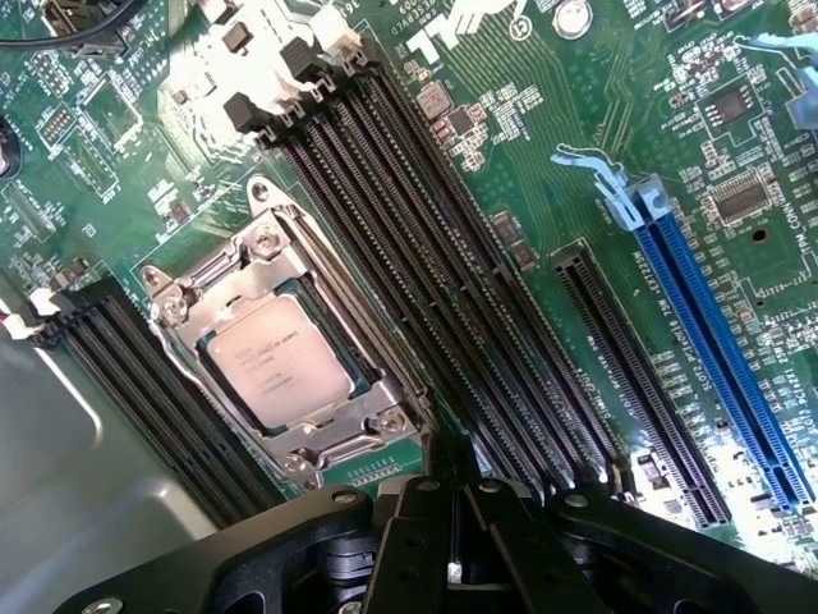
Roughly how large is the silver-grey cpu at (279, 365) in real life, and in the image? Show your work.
Actual size ≈ 3.9 cm
Edges: (243, 314), (312, 410)
Apparent size = sqrt((312 - 243)^2 + (410 - 314)^2) = 118 px
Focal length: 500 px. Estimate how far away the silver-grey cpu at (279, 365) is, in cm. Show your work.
Distance from the camera = focal length * actual size / apparent size = 500 * 3.9 / 118 = 16.5 cm
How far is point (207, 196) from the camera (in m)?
0.156
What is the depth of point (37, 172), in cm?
17.1
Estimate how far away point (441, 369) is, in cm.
15.1
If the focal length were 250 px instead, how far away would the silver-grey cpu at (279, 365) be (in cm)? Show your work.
Distance from the camera = focal length * actual size / apparent size = 250 * 3.9 / 118 = 8.3 cm
